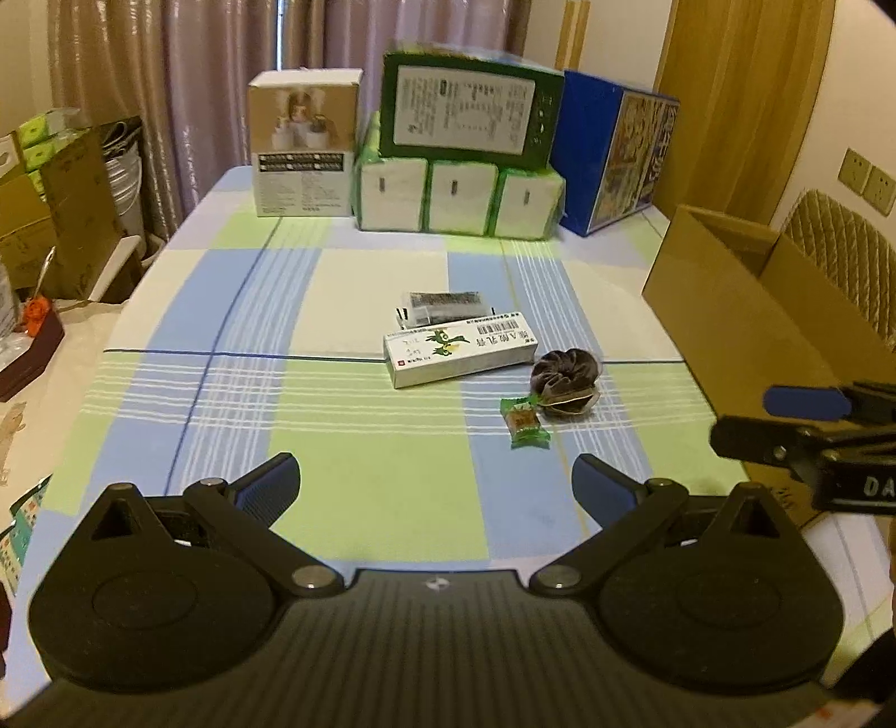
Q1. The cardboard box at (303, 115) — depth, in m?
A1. around 0.417 meters

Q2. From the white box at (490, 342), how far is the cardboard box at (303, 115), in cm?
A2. around 34.6 centimeters

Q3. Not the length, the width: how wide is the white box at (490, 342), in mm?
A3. around 45 millimeters

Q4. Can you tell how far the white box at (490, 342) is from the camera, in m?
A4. around 0.348 meters

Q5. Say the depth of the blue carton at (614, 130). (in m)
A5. around 0.445 meters

